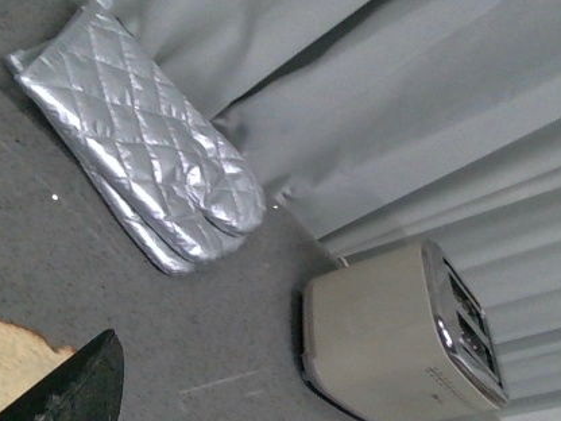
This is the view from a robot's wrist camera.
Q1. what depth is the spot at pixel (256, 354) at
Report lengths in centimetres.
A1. Approximately 55.4 cm.

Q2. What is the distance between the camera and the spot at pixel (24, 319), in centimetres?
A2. Approximately 34.6 cm.

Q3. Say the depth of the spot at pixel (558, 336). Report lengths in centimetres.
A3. Approximately 103.6 cm.

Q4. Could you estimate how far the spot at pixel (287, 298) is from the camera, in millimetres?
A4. Approximately 650 mm.

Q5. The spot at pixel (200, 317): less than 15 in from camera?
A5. No.

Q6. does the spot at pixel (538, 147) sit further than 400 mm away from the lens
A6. Yes.

